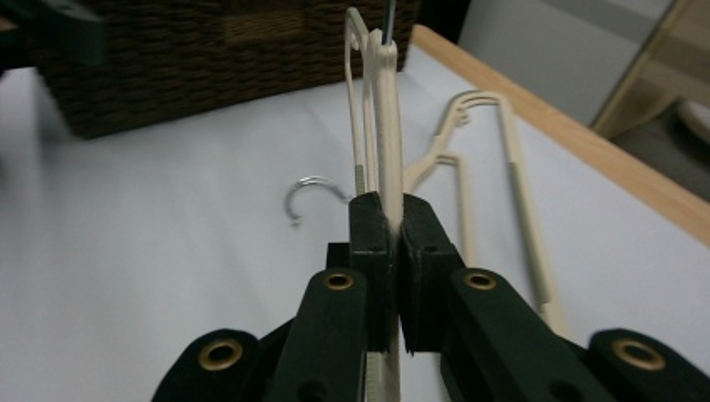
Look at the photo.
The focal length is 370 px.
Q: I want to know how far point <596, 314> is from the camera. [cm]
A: Around 25.3 cm
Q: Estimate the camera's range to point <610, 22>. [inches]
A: Around 46.1 in
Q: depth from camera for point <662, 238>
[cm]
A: Around 30.5 cm
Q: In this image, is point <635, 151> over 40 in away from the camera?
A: Yes
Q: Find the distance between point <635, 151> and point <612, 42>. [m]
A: Around 0.488 m
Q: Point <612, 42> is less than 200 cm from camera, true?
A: Yes
